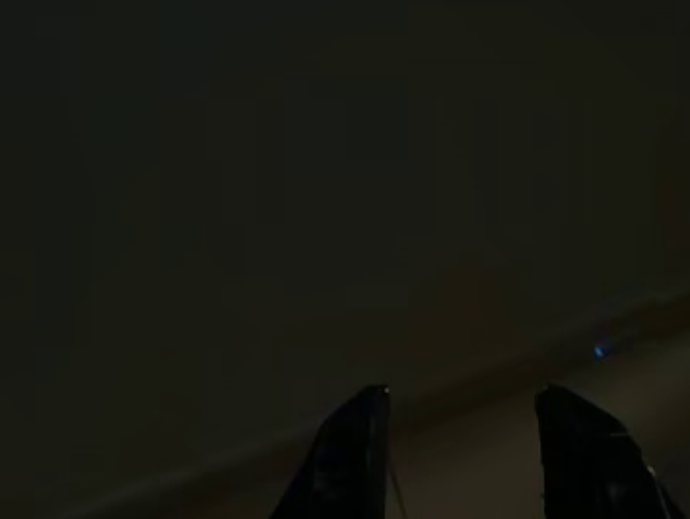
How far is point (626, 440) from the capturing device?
8.6 centimetres

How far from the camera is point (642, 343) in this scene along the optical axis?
33.29 inches

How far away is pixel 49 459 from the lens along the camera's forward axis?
777 millimetres

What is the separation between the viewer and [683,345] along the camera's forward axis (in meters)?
0.835

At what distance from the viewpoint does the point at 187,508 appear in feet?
3.108
